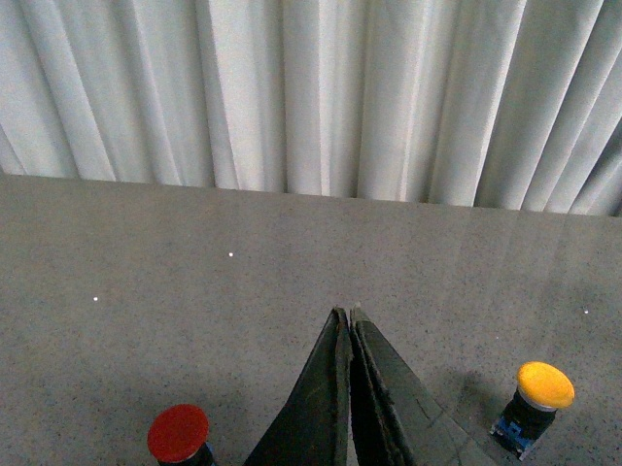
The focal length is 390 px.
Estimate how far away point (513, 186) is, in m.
0.658
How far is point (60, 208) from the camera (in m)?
0.680
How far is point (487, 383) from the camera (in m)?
0.366
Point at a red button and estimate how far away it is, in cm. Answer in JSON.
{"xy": [178, 435], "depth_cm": 23.1}
